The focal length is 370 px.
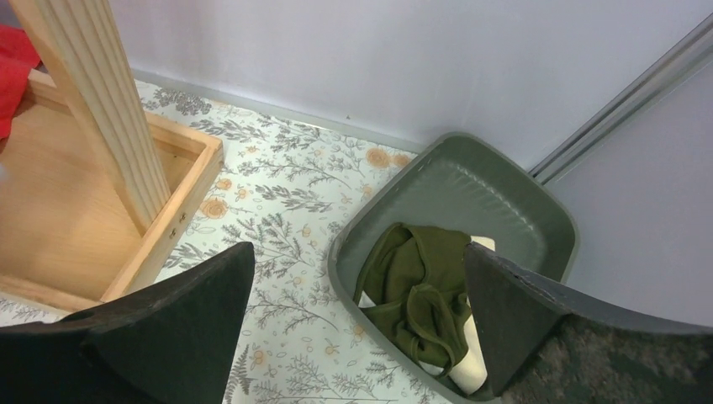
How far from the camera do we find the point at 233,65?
539 mm

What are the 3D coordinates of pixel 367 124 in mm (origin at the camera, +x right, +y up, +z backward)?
(12, 139, -617)

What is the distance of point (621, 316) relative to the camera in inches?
2.92

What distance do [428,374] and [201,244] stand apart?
298 mm

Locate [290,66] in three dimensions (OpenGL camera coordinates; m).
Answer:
(-0.102, 0.206, -0.533)

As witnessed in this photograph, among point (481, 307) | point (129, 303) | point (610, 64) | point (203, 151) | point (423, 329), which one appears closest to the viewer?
point (129, 303)

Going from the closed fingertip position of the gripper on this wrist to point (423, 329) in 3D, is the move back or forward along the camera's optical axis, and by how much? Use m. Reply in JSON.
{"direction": "forward", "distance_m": 0.237}

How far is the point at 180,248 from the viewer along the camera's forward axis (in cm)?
42.9

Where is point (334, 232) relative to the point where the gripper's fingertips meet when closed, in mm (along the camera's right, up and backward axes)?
(-34, -18, -345)

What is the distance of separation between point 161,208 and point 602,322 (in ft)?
1.366

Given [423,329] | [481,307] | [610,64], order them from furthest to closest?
[610,64] → [423,329] → [481,307]

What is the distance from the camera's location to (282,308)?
0.426m

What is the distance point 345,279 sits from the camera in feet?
1.510

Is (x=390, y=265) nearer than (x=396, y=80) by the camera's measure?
Yes

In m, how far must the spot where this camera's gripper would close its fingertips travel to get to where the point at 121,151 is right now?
0.238

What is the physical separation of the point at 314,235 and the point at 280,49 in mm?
265

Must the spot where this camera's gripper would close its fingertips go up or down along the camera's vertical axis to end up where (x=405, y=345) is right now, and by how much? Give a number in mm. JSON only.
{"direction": "down", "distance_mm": 129}

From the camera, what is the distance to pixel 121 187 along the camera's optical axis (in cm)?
31.3

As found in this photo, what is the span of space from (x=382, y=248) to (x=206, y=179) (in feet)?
0.794

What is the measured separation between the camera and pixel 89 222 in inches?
16.14

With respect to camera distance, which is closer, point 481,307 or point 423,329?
point 481,307

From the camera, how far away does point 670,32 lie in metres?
0.445

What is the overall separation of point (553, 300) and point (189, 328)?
3.54 inches

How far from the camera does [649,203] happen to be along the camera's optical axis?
0.467 metres

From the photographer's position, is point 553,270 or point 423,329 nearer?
point 423,329

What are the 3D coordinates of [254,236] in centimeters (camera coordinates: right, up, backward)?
(-13.3, -3.8, -46.1)

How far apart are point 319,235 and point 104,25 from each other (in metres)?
0.320
